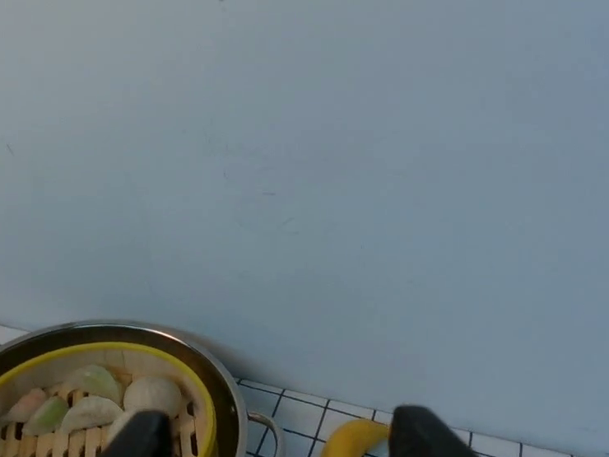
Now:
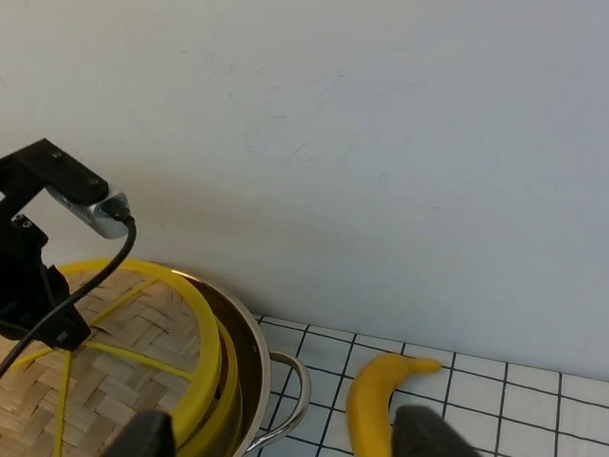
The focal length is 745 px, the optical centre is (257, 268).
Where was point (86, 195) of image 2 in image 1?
moved
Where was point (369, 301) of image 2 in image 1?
[343, 368]
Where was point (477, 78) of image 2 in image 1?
[445, 167]
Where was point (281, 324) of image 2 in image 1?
[258, 387]
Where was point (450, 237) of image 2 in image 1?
[419, 310]
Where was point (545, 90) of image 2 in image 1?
[505, 180]
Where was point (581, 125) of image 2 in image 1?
[537, 213]
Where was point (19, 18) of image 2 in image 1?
[29, 92]
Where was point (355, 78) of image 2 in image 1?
[335, 161]
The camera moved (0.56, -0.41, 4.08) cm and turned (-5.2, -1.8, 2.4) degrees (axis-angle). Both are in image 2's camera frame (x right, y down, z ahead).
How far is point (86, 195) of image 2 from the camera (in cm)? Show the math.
In image 1: it moved, so can't triangulate
Depth ≈ 50.8 cm
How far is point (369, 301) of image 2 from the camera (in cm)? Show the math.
In image 1: (343, 368)
Lens distortion: small
Corrected for the turn = (343, 368) rotated by (5.2, 1.8, -2.4) degrees = (369, 296)
Shift in y = 296 - 301 = -5 px, too small to triangulate
Depth ≈ 70.9 cm
